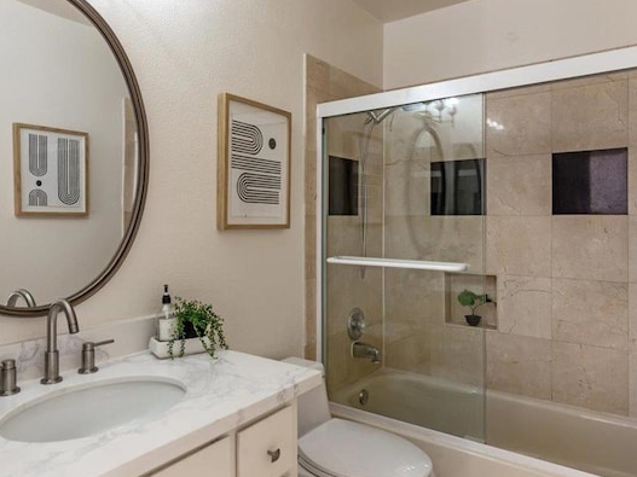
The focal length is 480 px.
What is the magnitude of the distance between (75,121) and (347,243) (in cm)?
134

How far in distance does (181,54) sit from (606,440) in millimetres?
2434

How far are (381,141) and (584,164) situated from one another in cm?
105

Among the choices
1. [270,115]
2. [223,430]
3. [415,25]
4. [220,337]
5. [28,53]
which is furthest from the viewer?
[415,25]

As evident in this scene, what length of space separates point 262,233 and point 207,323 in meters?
0.57

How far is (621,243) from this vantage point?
2.35 meters

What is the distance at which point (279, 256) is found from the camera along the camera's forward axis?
83.2 inches

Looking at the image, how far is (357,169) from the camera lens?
2.30 m

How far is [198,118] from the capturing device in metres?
1.70

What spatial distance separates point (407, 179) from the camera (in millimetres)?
2164

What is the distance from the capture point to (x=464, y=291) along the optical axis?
2.34 meters

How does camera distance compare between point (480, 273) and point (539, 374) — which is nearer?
point (480, 273)

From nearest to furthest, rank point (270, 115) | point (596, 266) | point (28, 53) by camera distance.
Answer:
point (28, 53)
point (270, 115)
point (596, 266)

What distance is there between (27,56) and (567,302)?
2.48 metres

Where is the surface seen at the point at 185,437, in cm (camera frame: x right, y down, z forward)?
(-25, 38, 91)

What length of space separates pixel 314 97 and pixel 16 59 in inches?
53.6

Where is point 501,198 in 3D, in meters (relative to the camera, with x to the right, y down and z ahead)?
(0.97, -0.21, 2.62)

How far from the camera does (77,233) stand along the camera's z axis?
4.35ft

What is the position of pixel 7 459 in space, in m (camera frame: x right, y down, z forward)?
(-0.53, 0.38, 0.81)

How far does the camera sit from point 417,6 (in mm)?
2740

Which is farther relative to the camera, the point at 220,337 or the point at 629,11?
the point at 629,11

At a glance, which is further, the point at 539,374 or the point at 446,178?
the point at 539,374

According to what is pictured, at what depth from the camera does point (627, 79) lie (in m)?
2.29
